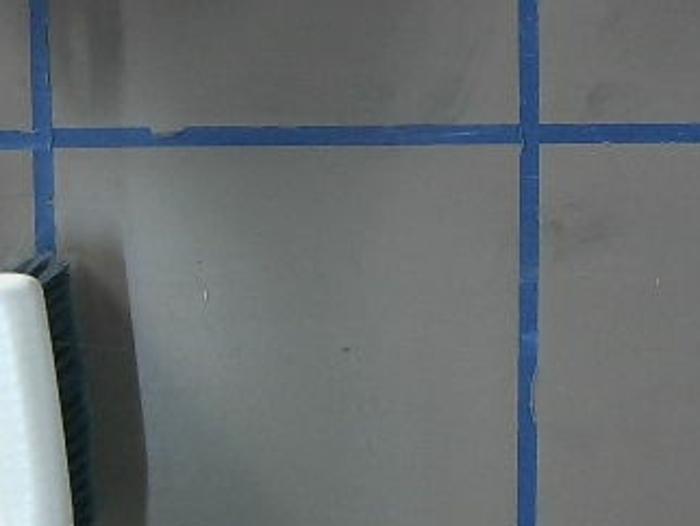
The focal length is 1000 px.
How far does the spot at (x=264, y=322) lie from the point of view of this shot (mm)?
521 mm
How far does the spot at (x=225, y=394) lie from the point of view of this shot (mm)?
528 mm
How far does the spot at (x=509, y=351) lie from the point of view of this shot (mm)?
510 mm
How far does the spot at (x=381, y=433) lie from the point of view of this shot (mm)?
523 mm
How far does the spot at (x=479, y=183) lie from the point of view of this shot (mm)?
499 mm
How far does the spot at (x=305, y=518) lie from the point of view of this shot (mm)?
534 mm
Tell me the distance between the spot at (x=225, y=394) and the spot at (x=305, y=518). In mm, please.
77 mm
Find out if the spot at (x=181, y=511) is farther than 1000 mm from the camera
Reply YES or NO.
NO
